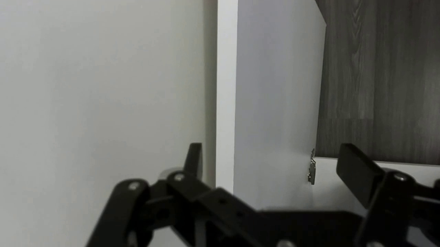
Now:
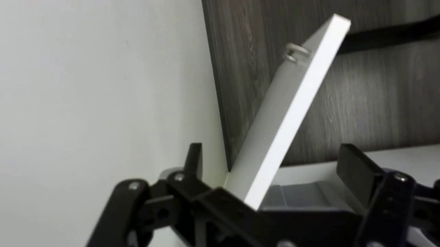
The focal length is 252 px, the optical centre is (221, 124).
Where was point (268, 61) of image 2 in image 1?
[377, 30]
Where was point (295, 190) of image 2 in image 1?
hidden
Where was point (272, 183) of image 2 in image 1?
hidden
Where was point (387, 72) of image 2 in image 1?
out of view
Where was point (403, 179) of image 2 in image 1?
on the gripper
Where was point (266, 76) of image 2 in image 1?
[371, 49]
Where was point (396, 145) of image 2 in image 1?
out of view
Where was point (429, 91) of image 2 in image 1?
out of view
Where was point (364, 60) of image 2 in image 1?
out of view
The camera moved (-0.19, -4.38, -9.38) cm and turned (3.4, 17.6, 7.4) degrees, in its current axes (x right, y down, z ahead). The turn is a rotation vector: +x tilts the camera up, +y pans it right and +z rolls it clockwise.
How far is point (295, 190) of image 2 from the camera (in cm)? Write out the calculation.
Match in image 1: hidden, so can't triangulate
Depth by eye ≈ 97.9 cm
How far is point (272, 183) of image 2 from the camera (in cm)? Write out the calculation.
Match in image 1: hidden, so can't triangulate
Depth by eye ≈ 104.6 cm
